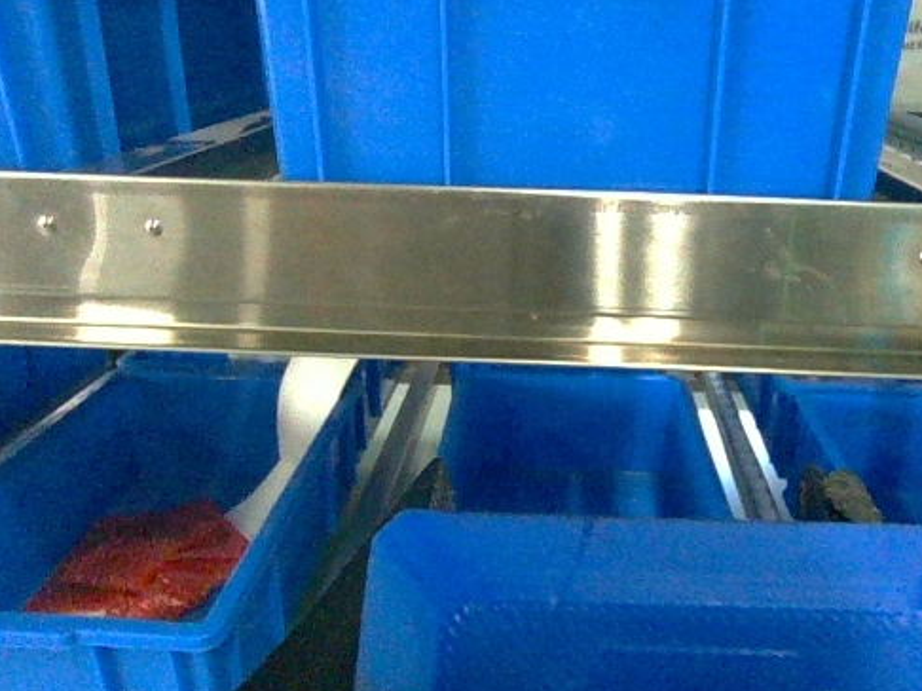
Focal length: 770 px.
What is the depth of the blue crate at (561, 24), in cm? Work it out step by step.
Real span ≈ 30.8 cm
Edges: (261, 15), (904, 36)
Apparent span = √((904 − 261)² + (36 − 15)²) = 643 px
Depth = focal length × real span / apparent span = 770 × 30.8 / 643 = 36.9 cm
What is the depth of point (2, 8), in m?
0.387
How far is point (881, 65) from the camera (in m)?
0.369
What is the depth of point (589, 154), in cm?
38.6
